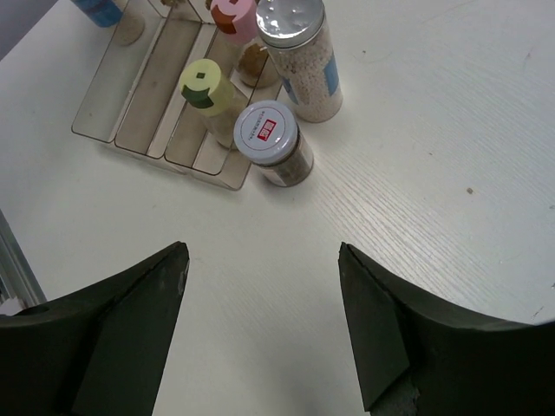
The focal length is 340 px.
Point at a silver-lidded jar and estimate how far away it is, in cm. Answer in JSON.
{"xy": [293, 28], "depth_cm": 26.9}
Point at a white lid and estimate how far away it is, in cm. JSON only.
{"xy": [266, 130], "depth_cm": 31.8}
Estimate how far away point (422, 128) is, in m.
0.37
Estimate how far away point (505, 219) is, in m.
0.33
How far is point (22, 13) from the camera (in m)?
0.60
